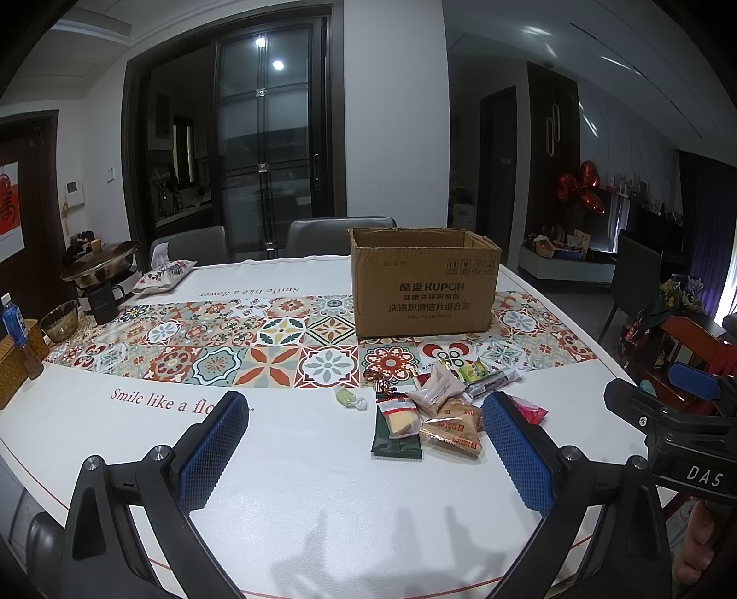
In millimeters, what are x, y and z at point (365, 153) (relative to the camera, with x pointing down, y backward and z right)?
(-888, -1396, -2)

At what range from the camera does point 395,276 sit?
0.412 metres

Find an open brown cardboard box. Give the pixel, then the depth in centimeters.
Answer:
(424,281), 41.8 centimeters

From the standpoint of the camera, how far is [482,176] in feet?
10.428

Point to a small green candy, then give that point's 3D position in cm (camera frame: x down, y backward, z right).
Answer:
[348, 398], at (10.6, -34.1, -2.2)

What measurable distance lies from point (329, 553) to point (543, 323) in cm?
54.3

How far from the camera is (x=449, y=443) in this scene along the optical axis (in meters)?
0.281

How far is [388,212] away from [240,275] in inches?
41.87

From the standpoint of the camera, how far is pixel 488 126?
9.153ft

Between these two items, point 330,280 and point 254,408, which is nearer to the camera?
point 254,408

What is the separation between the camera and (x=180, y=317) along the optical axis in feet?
1.778

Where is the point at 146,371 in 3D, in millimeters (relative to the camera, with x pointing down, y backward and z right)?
(101, -377, -381)

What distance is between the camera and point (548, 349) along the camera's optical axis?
0.420 meters

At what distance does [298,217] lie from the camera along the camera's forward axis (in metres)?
1.665

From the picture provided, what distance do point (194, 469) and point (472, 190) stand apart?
4.076 meters

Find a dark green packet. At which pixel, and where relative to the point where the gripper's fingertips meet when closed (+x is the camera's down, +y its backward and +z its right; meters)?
(397,448), offset (0.106, -0.141, 0.034)

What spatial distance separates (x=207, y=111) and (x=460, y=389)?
199.7cm

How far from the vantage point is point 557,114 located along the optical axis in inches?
66.89

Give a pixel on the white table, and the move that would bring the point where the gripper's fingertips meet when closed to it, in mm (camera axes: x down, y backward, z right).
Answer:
(322,507), offset (147, -89, -40)

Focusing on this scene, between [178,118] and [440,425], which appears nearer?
[440,425]

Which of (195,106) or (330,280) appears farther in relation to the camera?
(195,106)

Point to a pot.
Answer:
(99, 267)
